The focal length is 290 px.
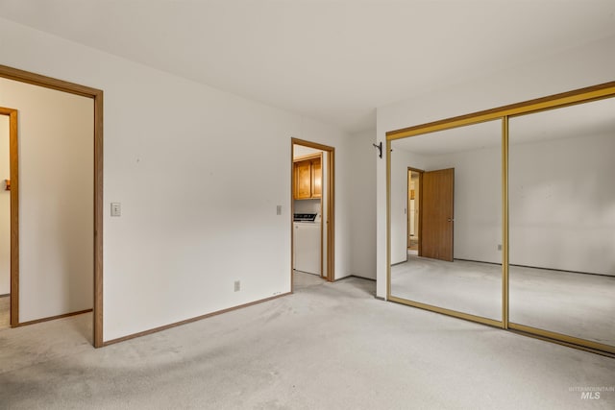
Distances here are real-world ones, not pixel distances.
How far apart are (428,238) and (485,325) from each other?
3.85 ft

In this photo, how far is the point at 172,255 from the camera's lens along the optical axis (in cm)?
279

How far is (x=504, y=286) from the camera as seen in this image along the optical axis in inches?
110

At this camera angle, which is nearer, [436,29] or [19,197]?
[436,29]

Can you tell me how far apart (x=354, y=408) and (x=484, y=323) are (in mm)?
1922

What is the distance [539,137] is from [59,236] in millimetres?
4988

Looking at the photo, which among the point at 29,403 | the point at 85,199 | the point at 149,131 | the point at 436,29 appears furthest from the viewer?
the point at 85,199

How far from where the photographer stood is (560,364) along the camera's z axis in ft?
6.93

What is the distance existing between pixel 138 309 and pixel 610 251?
4138mm

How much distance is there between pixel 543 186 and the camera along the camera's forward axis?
2.77 m

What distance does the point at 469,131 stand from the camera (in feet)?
10.0

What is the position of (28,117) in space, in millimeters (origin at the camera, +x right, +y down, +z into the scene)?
(-2830, -886, 2900)

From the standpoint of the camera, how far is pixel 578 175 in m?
2.63

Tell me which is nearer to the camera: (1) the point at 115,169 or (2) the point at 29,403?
(2) the point at 29,403

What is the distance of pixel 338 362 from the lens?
213cm

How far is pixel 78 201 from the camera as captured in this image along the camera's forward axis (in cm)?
323

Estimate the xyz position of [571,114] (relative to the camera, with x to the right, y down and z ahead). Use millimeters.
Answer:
(2328, -797, 2525)

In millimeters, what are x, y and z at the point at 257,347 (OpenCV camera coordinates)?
(-420, 1184, 2383)

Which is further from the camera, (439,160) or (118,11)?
(439,160)

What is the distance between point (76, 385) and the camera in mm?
1862

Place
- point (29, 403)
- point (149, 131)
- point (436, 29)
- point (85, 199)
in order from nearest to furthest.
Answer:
point (29, 403) < point (436, 29) < point (149, 131) < point (85, 199)

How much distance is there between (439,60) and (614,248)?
85.3 inches

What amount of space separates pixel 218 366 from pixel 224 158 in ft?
6.69
